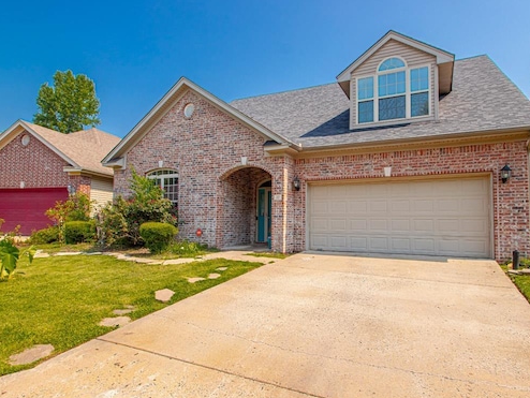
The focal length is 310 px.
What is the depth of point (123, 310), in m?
4.50
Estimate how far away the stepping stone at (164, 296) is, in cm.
523.4
